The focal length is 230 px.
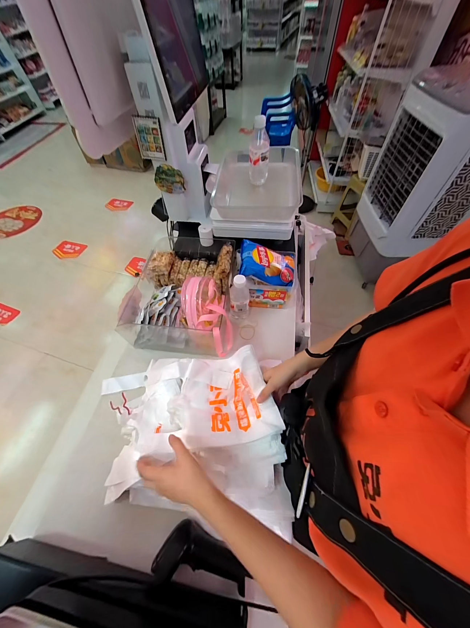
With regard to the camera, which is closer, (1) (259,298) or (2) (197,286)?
(2) (197,286)

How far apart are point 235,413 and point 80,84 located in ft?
2.500

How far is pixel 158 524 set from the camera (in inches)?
17.66

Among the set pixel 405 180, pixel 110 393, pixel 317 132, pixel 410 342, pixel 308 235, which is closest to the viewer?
pixel 410 342

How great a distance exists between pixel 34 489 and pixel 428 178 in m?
1.841

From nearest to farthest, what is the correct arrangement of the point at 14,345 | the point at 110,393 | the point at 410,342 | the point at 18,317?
the point at 410,342
the point at 110,393
the point at 14,345
the point at 18,317

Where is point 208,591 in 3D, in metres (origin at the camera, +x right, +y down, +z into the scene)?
(-0.045, 0.478, 0.396)

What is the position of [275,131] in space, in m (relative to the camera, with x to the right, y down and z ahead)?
(0.355, -1.578, 1.992)

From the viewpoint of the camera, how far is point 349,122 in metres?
1.585

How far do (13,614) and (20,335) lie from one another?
1.695 metres

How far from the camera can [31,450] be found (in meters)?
1.143

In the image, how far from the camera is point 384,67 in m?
1.331

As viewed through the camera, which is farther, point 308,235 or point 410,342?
point 308,235

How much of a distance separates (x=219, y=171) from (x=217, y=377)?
636 millimetres

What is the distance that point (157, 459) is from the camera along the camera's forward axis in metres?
0.435

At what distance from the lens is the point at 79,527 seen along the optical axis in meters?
0.439

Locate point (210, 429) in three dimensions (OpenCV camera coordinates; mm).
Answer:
(-49, 236, 467)

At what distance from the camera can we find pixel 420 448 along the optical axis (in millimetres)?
159

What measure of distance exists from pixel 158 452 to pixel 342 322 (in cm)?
134.8

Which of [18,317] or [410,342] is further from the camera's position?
[18,317]

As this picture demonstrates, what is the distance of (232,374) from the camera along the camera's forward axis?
0.553 metres

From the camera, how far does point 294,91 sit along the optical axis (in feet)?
4.925

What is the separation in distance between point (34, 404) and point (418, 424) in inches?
67.53
